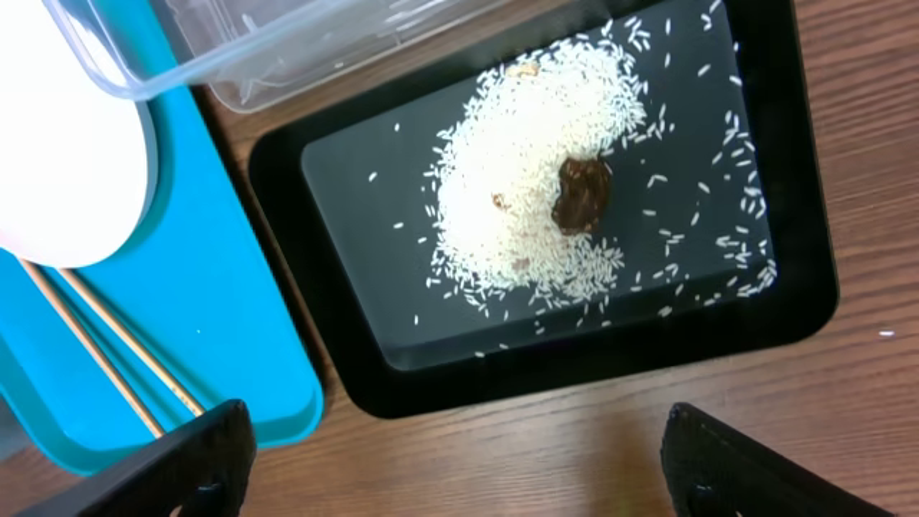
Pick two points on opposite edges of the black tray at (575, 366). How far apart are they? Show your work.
Actual span: about 28.6 cm
Edge pixels: (282, 249), (815, 146)
Apparent span = sqrt((815 - 282)^2 + (249 - 146)^2) = 543 px
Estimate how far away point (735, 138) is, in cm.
24.0
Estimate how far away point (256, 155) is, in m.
0.263
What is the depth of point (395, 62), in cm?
26.2
